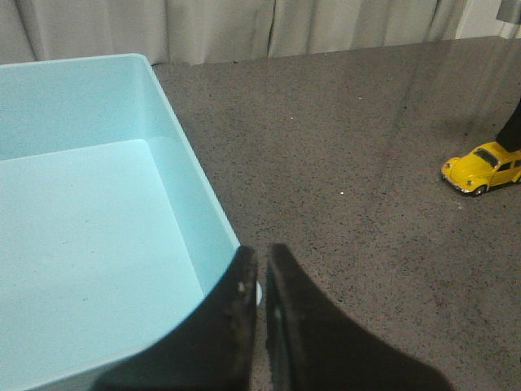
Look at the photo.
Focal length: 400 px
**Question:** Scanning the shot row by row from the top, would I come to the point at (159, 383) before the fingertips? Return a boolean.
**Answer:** false

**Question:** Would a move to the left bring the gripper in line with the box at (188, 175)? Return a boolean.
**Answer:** true

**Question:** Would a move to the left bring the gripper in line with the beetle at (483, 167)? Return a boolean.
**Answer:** false

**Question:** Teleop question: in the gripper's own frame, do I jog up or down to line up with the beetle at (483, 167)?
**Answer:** down

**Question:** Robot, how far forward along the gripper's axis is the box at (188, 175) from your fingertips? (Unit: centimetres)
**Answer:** 18.5

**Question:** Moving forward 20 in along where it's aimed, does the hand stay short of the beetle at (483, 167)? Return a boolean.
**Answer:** false

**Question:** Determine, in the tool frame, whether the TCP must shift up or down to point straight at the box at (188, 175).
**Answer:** down

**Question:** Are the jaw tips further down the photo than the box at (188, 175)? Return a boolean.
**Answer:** true

